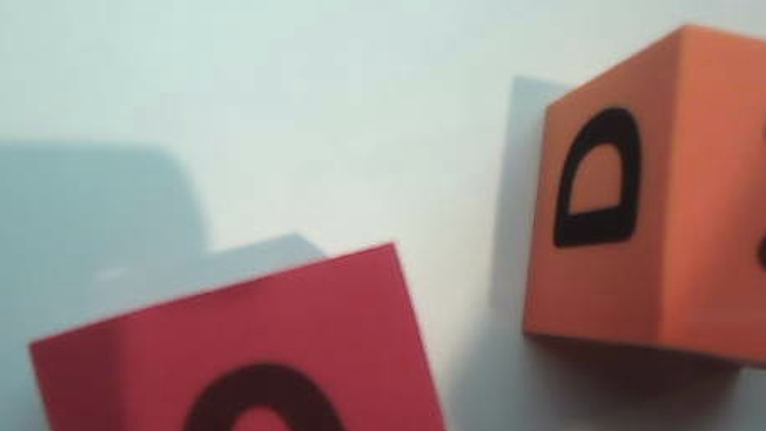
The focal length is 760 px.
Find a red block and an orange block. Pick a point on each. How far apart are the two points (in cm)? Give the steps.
Red block: at (248, 430), depth ~ 9.8 cm
Orange block: at (697, 212), depth ~ 11.6 cm
Gap in the image plane ~ 7.1 cm
Depth gap = 11.6 - 9.8 = 1.8 cm
Total distance = sqrt(gap in the image plane**2 + depth gap**2) = sqrt(7.1**2 + 1.8**2) = 7.3 cm
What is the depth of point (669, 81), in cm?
12.1
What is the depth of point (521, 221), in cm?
16.4
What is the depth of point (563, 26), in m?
0.172
